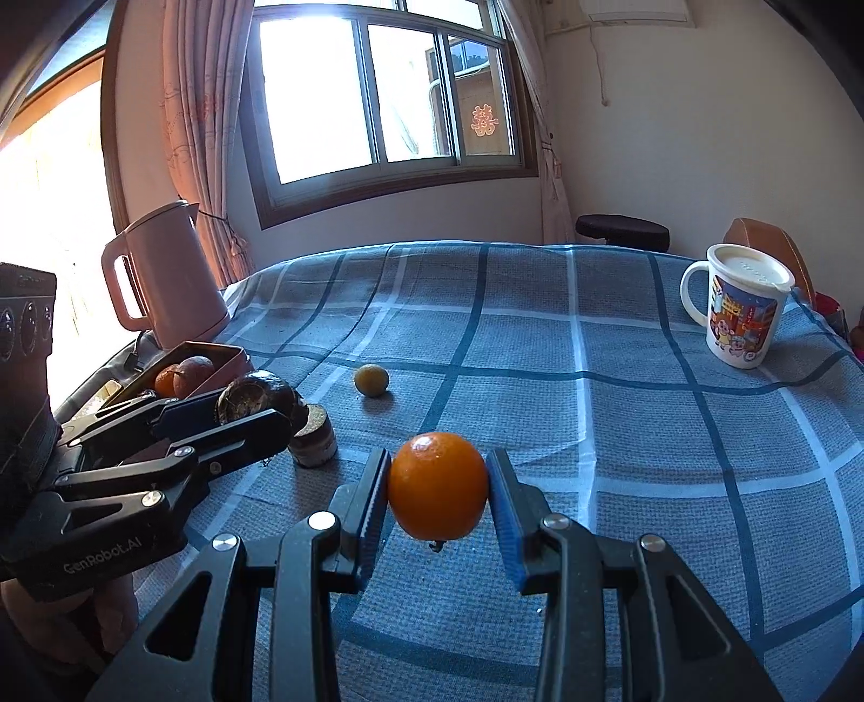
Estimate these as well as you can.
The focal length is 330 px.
<question>If I stand where the camera is, which way do I move my hand to go from the pink kettle to the small yellow fruit seen at <371, 379>, left or right?</question>
<answer>right</answer>
<question>Suppose each object is pasted where the other one was. Is the pink kettle now to the left or right of the small yellow fruit seen at <371, 379>?</question>
<answer>right</answer>
<question>After flipping this image so top swaps with bottom, is the dark brown fruit seen at <260, 397> on the left or right?</question>
<answer>left</answer>
<question>In a nearest-first ordering of the pink kettle and the dark brown fruit seen at <260, 397> by distance from the camera, would placing the dark brown fruit seen at <260, 397> second be correct or wrong?</question>
<answer>wrong</answer>
<question>For which would a laser rangefinder at the camera measure a shorter light flight time: the dark brown fruit seen at <260, 397> or the pink kettle?</question>
<answer>the dark brown fruit</answer>
